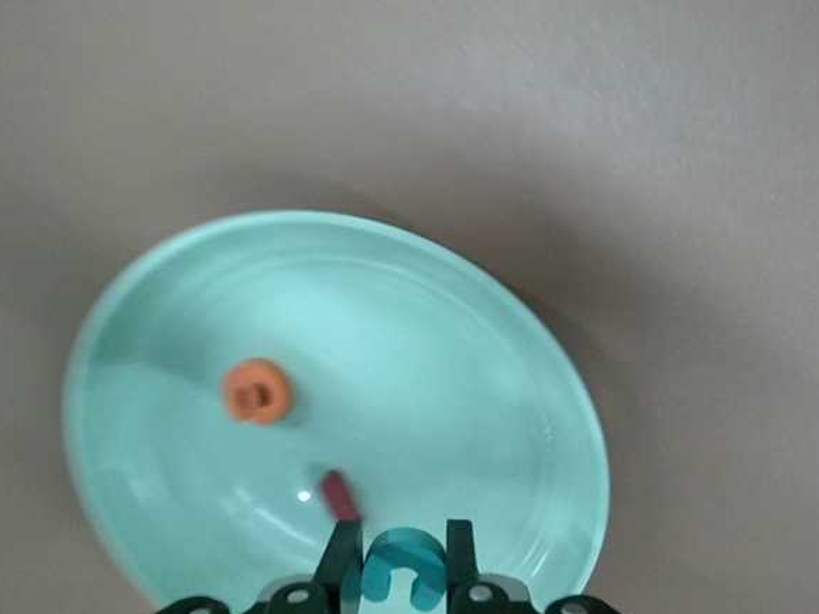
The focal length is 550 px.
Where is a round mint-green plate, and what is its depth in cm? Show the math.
Pixel: (437, 391)
Edges: (64, 415), (592, 408)
Size in the image = sqrt((592 - 64)**2 + (415 - 408)**2) = 528 px
Actual size ~ 18.6 cm
Distance from the camera = focal length * actual size / size in the image = 550 * 18.6 / 528 = 19.4 cm
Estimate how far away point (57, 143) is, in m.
0.193
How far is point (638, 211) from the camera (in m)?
0.173
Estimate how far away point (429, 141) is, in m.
0.175
